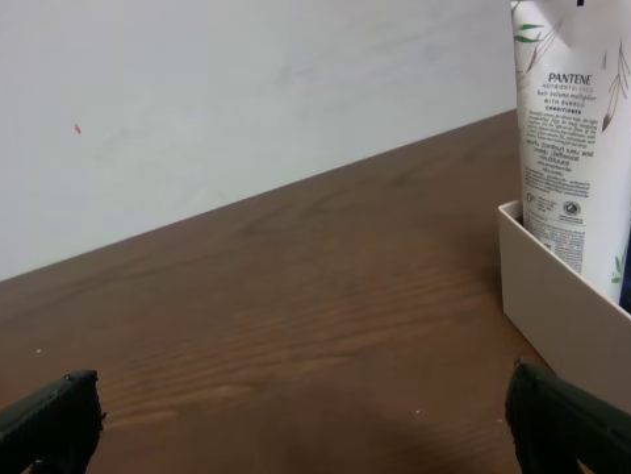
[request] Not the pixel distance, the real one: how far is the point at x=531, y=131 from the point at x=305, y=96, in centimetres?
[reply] I get 39.1 cm.
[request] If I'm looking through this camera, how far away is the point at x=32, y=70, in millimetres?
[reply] The depth is 504 mm.
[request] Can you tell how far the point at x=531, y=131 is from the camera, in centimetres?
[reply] Looks like 23.3 cm.
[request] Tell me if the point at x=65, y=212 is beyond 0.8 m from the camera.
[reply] Nope.
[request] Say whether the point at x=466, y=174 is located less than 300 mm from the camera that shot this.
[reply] Nope.
